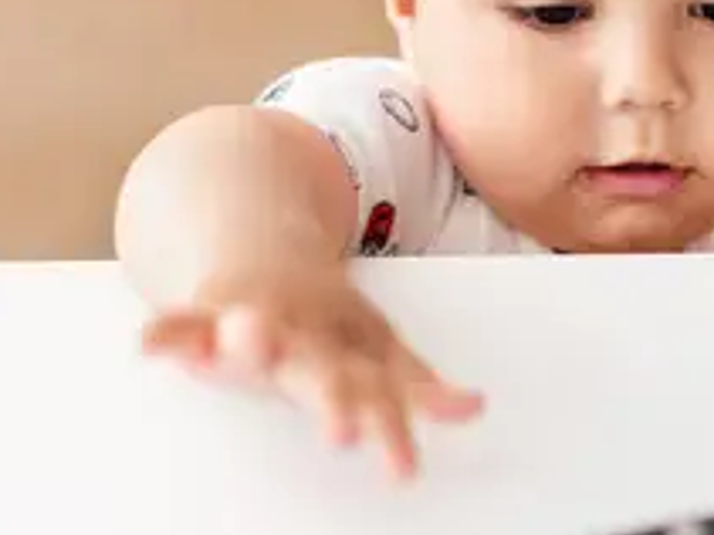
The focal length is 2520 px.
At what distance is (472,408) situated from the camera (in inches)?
21.6

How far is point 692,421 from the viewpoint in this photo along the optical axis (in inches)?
21.9

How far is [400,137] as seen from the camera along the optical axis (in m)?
1.01

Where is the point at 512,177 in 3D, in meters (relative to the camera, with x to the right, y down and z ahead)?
(0.06, -0.04, 1.00)

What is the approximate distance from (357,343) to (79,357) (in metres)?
0.06

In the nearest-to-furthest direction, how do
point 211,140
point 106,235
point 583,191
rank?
point 211,140 → point 583,191 → point 106,235

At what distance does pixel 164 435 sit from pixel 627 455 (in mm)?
101

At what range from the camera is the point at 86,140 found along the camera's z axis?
1.79m

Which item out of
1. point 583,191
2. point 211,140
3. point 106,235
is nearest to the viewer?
point 211,140

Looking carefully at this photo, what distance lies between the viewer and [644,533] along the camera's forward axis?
18.8 inches

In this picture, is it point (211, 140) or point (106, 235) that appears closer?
point (211, 140)

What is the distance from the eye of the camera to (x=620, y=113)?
3.11 feet

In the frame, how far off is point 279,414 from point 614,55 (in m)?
0.41

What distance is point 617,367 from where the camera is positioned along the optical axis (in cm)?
58

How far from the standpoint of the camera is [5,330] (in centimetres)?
61

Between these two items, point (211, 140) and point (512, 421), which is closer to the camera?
point (512, 421)

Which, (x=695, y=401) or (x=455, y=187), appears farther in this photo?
(x=455, y=187)

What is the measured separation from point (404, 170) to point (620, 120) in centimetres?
11

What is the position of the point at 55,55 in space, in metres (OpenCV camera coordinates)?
(-0.21, -0.15, 1.78)

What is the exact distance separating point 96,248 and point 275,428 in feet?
4.18

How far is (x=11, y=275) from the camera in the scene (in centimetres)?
64

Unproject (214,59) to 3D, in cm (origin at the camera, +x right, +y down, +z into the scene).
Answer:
(-10, -14, 175)

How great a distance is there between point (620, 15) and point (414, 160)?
12 centimetres
